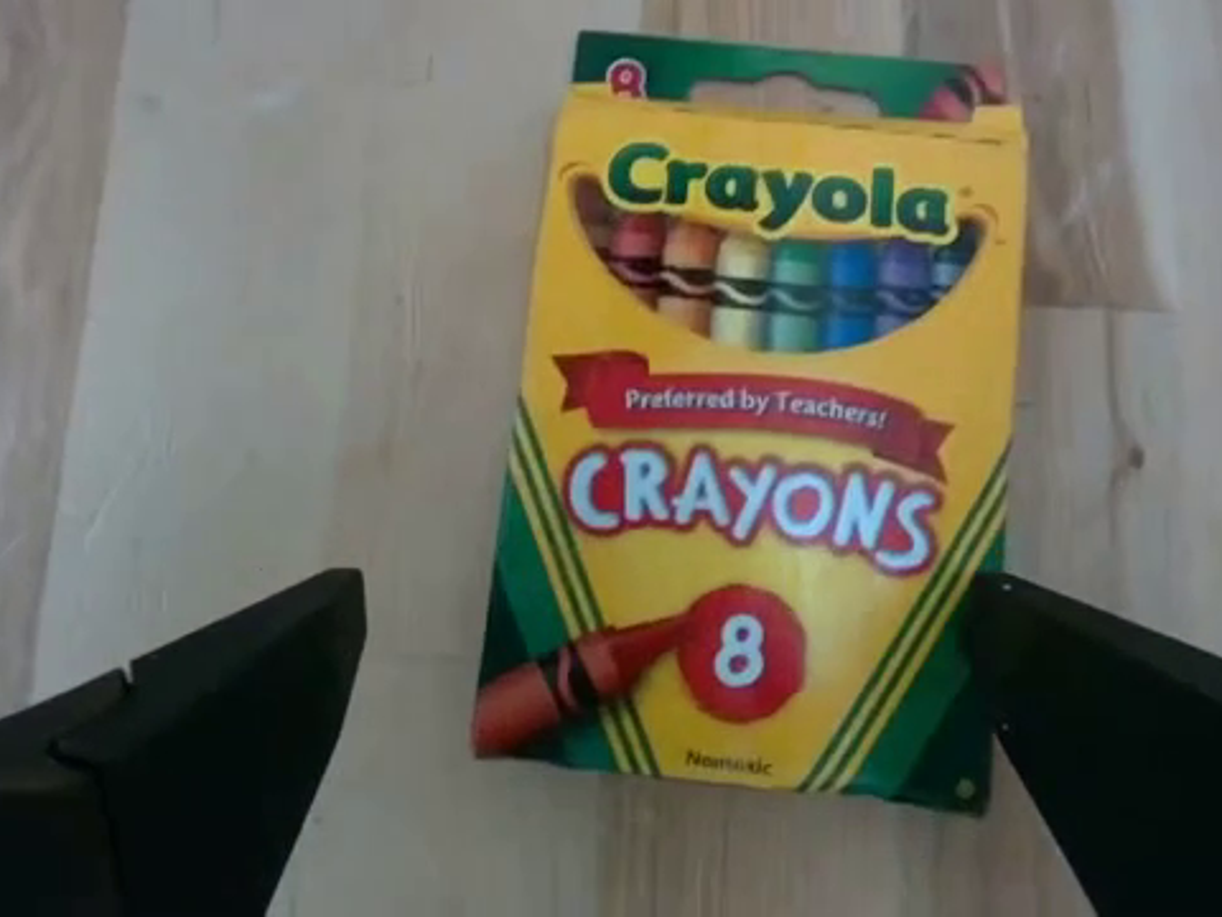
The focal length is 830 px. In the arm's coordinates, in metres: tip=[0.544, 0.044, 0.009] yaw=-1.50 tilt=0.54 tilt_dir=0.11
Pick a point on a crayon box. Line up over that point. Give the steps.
Crayon box: at (754, 518)
Spot straight below the gripper: (669, 603)
Gap right in the picture ≈ 0.012 m
Gap up in the picture ≈ 0.011 m
Picture right, in the arm's axes = (cos(yaw), sin(yaw)) = (cos(-1.50), sin(-1.50)) = (0.071, -0.997)
Picture up, in the arm's axes = (-sin(yaw), cos(yaw)) = (0.997, 0.071)
Move = gap right · picture right + gap up · picture up = 0.012 · (0.071, -0.997) + 0.011 · (0.997, 0.071) = (0.012, -0.011) m
Goal = tip + move = (0.544, 0.044) + (0.012, -0.011) = (0.556, 0.033) m
Distance to move = √(0.012² + (-0.011)²) = 0.016 m
Lined up to begin with (within 0.02 m)? 0.016 < 0.02, so yes
